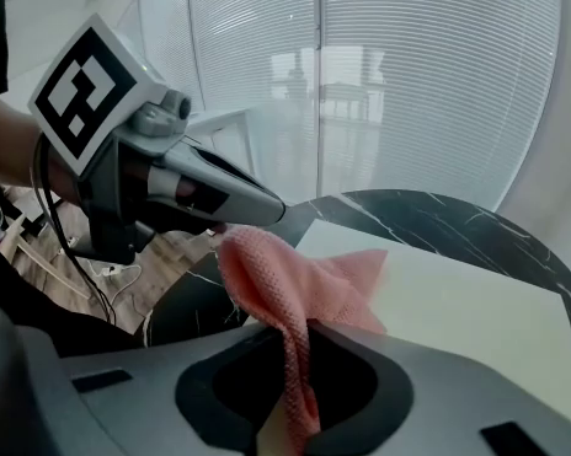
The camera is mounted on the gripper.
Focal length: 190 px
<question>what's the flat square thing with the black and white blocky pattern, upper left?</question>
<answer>It's a fiducial marker tag mounted on the other gripper.</answer>
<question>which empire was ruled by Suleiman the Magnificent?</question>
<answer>Suleiman the Magnificent ruled the Ottoman Empire.</answer>
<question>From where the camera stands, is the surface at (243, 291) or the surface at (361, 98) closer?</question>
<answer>surface at (243, 291)</answer>
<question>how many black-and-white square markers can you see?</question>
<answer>just one</answer>
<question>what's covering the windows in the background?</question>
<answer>horizontal blinds</answer>
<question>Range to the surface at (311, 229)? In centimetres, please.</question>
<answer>18.7</answer>
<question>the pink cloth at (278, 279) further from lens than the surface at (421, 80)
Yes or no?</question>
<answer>No.</answer>
